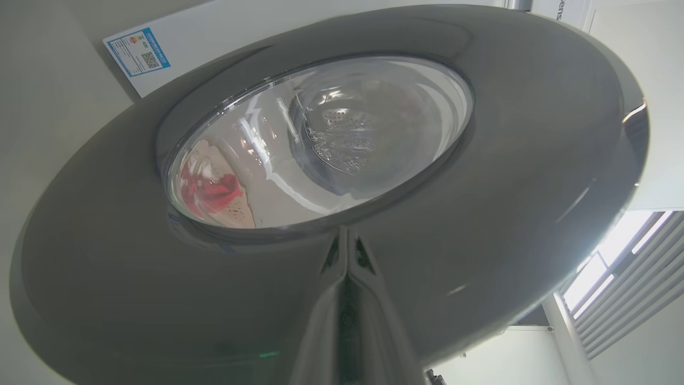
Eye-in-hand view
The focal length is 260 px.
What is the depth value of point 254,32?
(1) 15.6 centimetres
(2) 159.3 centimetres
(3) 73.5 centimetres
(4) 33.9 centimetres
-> (4)
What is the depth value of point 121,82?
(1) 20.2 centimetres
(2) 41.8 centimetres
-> (2)
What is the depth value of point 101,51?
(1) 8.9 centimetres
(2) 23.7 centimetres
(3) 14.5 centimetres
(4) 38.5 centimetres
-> (4)
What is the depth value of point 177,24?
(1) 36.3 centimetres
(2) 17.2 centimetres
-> (1)
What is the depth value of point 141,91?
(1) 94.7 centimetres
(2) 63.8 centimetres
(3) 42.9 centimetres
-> (3)
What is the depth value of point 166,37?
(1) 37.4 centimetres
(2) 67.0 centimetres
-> (1)
